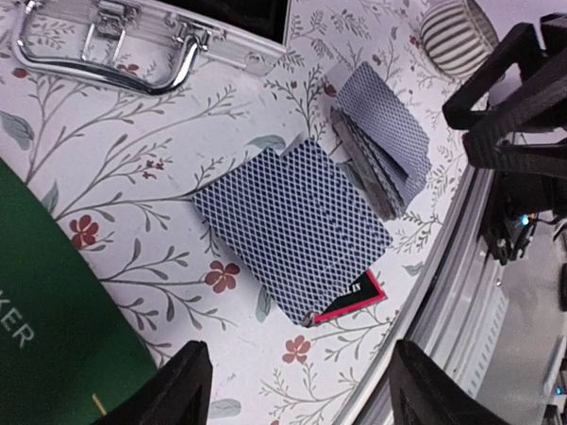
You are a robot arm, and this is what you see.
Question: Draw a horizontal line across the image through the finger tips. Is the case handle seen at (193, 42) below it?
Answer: no

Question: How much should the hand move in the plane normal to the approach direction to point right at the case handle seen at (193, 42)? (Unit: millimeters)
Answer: 56 left and 95 up

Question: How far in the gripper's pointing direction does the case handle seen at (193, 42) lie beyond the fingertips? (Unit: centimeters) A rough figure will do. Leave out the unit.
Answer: 11

